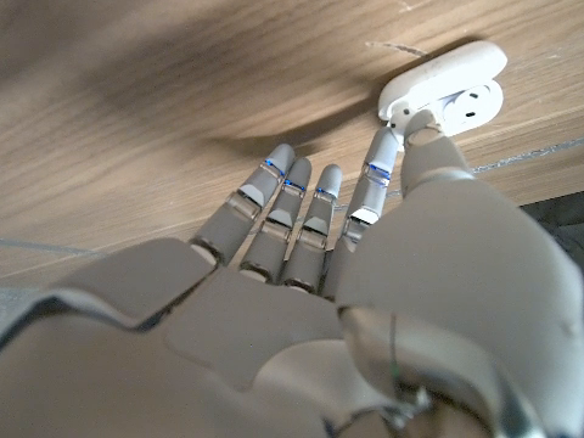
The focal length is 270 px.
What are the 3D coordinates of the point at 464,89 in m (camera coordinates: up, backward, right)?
(0.058, -0.125, 0.083)

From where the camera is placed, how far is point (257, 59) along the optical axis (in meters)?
0.125

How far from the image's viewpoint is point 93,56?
0.118 m

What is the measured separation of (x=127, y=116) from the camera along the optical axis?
14.9 cm

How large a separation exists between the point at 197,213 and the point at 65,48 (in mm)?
182

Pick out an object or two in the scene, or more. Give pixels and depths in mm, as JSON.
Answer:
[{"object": "case", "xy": [465, 74], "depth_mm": 126}, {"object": "small white airpod", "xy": [402, 117], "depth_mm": 132}]

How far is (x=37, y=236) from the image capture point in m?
0.287

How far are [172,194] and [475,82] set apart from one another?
22.4 centimetres

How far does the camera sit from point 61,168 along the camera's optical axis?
185 millimetres

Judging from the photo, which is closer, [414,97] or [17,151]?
[414,97]

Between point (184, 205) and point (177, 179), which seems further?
point (184, 205)

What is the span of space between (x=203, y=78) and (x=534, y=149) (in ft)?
0.998

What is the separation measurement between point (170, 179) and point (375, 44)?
16.5 cm

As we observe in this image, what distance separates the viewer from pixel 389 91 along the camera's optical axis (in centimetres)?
13.5

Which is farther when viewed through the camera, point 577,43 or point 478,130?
point 478,130

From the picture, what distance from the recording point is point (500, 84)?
0.157m

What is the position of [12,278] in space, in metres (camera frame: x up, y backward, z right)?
(-0.078, -0.415, -0.388)

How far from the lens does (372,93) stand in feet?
0.500
